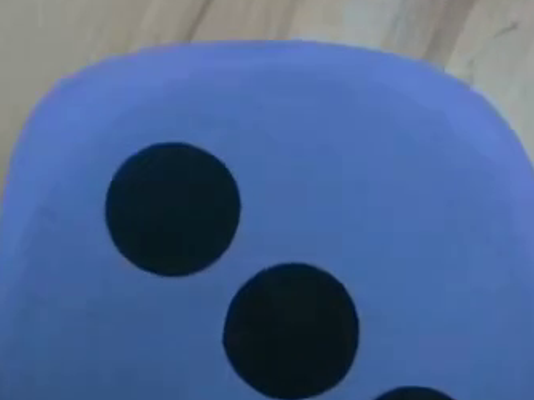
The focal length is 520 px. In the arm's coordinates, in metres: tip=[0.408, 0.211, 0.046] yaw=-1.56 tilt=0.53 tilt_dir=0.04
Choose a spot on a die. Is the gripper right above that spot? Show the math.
Die: at (275, 325)
Where the gripper would land: (241, 305)
Gap right in the image ≈ 0.001 m
Gap up in the image ≈ -0.002 m
Image right, in the arm's axes = (cos(yaw), sin(yaw)) = (cos(-1.56), sin(-1.56)) = (0.011, -1.000)
Image up, in the arm's axes = (-sin(yaw), cos(yaw)) = (1.000, 0.011)
Move = gap right × image right + gap up × image up = 0.001 × (0.011, -1.000) + (-0.002) × (1.000, 0.011) = (-0.002, -0.001) m
Goal = tip + move = (0.408, 0.211) + (-0.002, -0.001) = (0.406, 0.210) m
Length of the move = √((-0.002)² + (-0.001)²) = 0.002 m
Lined up (within 0.02 m)? 0.002 < 0.02, so yes
